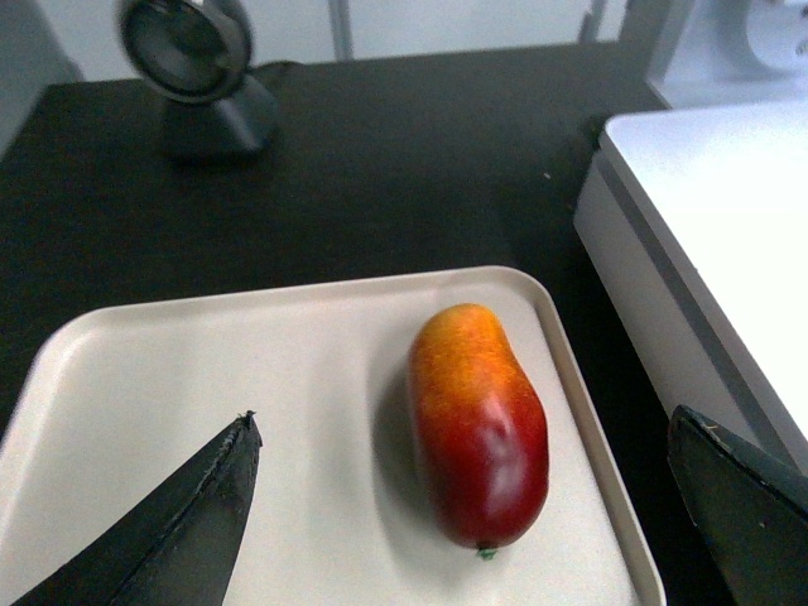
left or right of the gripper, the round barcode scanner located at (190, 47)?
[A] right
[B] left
B

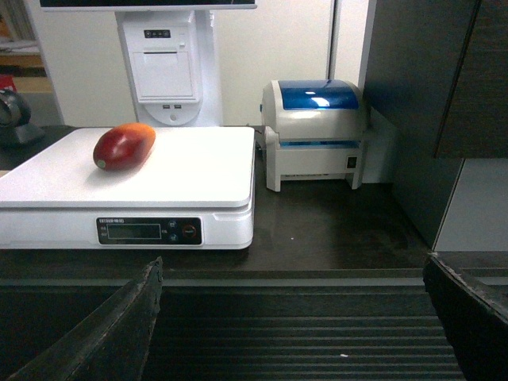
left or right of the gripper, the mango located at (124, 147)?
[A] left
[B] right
A

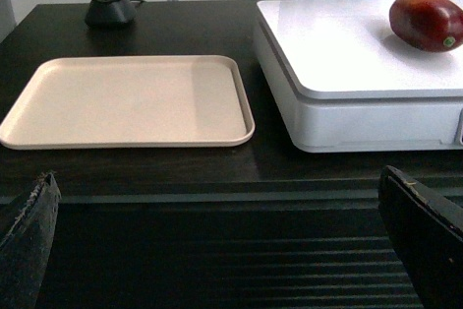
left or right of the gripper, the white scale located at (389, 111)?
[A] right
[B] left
A

